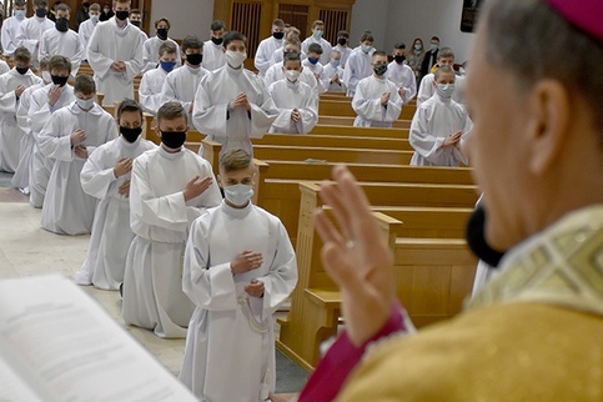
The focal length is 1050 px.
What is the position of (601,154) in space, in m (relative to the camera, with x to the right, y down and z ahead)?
(0.33, -0.05, 1.20)

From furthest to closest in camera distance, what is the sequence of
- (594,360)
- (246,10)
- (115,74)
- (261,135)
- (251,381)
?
(246,10), (115,74), (261,135), (251,381), (594,360)

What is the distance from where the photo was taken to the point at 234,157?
6.52 meters

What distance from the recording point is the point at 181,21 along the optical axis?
77.1ft

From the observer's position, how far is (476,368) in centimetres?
111

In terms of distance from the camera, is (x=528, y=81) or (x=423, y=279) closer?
(x=528, y=81)

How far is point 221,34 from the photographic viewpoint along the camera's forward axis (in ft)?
54.5

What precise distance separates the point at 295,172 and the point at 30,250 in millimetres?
2743

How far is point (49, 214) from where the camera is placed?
10503mm

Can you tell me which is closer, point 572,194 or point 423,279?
point 572,194

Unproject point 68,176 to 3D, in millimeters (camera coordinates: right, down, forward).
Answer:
(-2341, -246, 10431)

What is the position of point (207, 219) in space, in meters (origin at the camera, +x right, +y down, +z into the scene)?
(-0.59, 0.11, 6.55)

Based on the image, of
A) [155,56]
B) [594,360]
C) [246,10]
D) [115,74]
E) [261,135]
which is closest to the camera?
[594,360]

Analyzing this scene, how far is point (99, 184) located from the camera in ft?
29.3

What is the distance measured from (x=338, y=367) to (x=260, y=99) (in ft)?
32.7

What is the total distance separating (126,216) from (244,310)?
2883mm

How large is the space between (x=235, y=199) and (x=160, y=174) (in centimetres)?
172

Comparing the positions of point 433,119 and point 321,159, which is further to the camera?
point 433,119

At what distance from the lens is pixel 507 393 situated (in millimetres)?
1092

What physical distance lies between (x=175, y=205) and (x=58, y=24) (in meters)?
10.3

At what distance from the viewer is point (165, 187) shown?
8.02m

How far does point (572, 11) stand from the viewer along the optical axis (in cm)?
121

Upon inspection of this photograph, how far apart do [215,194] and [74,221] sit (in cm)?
302
